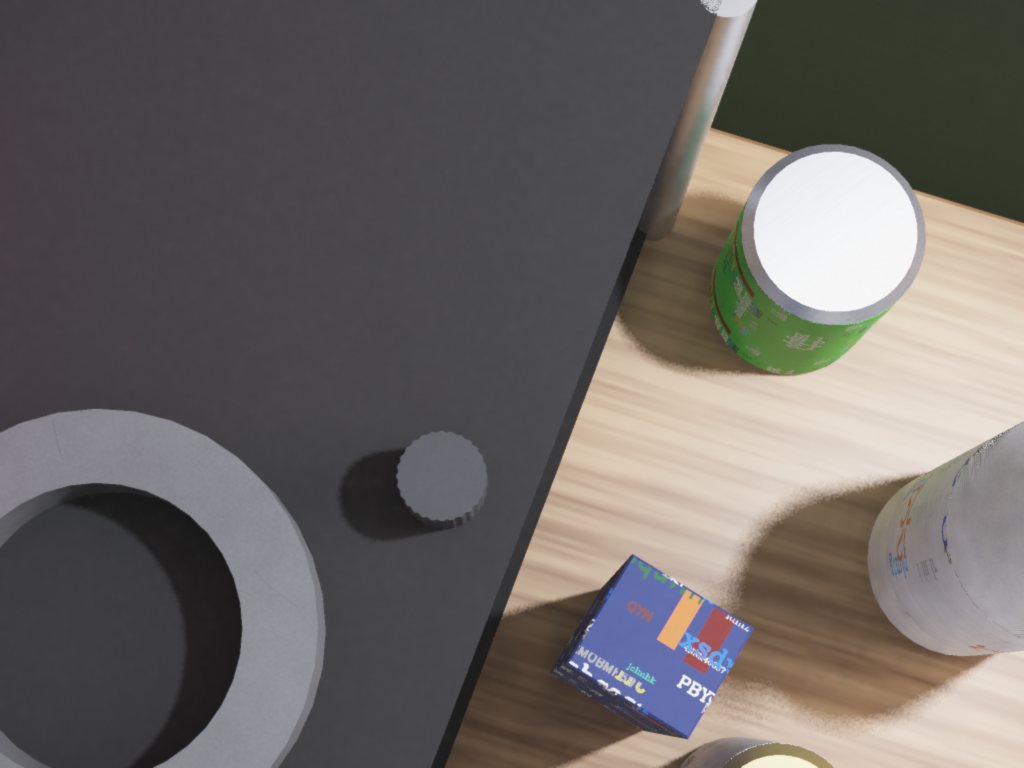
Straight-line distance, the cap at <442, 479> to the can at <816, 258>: 10 inches.
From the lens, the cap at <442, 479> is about 21 inches away.
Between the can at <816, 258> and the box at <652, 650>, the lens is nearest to the box.
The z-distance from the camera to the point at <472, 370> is 22 inches.
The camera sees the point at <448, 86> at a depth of 23 inches.
